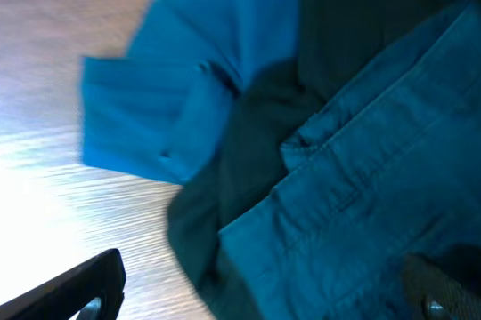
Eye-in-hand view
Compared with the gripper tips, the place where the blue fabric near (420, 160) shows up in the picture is higher.
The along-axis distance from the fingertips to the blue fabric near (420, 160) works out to 10.9 centimetres.
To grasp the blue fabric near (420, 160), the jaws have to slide right.
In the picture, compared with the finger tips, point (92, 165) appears higher.
